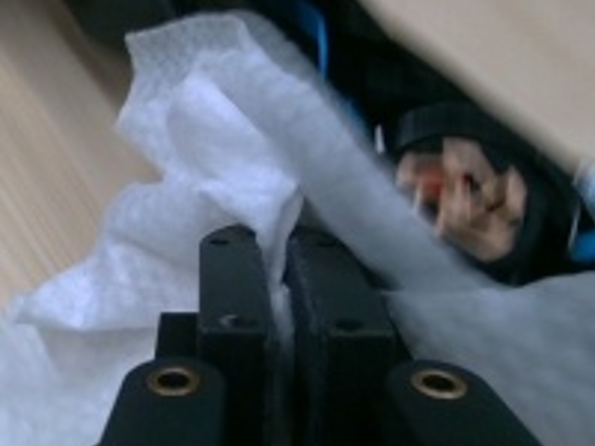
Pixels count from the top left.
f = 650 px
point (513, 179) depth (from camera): 103 mm
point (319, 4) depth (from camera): 160 mm
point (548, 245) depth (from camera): 102 mm
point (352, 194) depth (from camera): 100 mm
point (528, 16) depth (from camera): 232 mm
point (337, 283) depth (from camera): 83 mm
